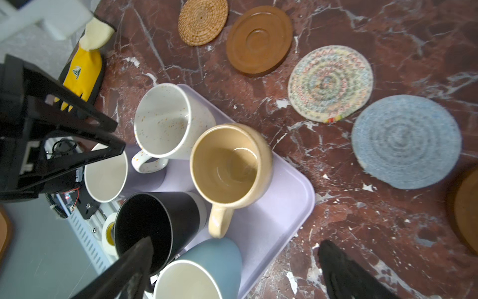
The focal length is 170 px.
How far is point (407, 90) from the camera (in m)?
0.216
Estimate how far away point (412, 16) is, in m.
0.221
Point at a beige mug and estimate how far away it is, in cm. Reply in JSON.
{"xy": [231, 155], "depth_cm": 25.6}
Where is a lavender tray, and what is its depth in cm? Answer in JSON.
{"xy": [266, 223], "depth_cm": 25.1}
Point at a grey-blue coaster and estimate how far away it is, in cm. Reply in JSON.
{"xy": [405, 132], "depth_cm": 20.7}
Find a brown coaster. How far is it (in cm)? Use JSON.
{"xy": [203, 16], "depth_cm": 32.2}
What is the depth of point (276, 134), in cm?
26.3
